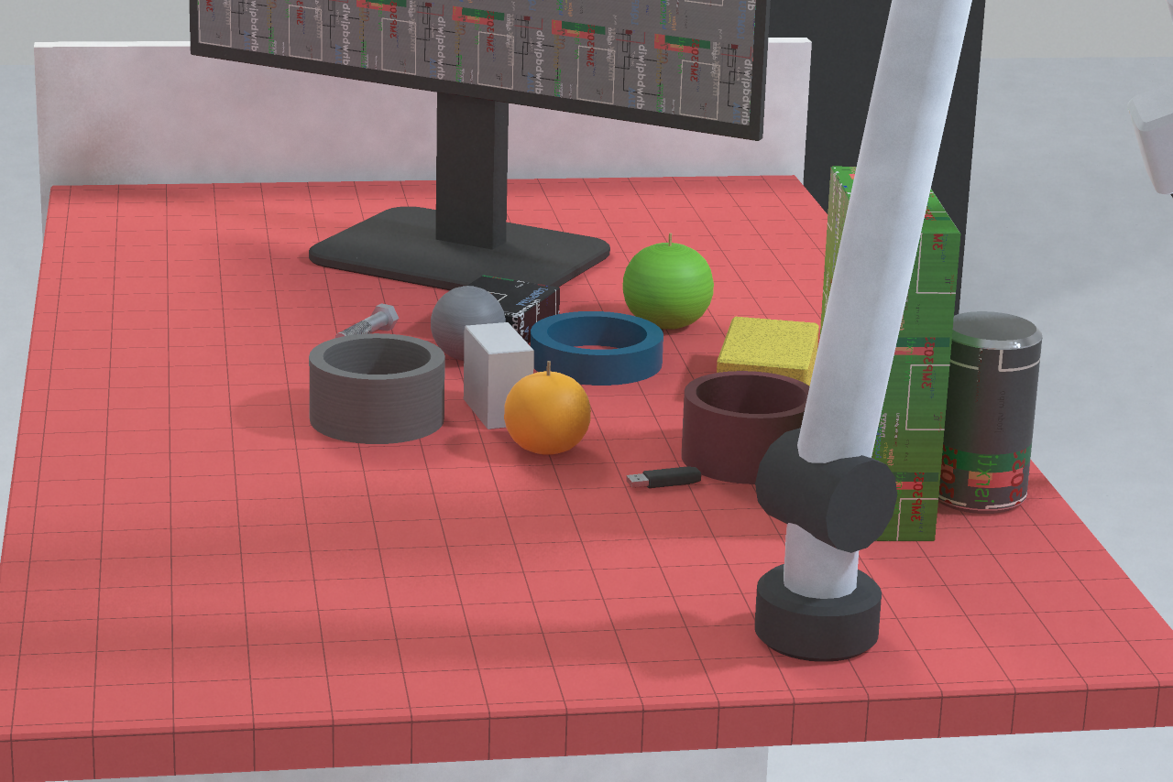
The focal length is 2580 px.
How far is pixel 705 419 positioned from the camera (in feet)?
5.731

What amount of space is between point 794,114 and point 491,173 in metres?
0.414

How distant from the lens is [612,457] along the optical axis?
178.7 cm

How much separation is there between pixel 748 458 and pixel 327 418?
297 mm

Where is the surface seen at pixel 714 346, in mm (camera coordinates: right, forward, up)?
(99, 2008, 35)

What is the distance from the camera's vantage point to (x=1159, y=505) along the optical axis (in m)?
3.925

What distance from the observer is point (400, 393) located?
5.865 feet

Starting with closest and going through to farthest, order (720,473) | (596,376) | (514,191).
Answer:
1. (720,473)
2. (596,376)
3. (514,191)

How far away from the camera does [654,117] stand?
2.074 m

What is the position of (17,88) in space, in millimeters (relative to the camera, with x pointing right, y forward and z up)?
(-1343, 6105, 715)

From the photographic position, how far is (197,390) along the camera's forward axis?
188.5cm

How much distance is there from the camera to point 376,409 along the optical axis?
1.788 m

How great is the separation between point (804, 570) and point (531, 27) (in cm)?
74.2

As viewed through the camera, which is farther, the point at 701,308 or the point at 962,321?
the point at 701,308

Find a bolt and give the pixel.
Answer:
(374, 322)

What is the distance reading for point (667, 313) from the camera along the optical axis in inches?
79.20

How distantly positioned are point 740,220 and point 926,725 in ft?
3.028

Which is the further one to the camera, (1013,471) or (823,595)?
(1013,471)
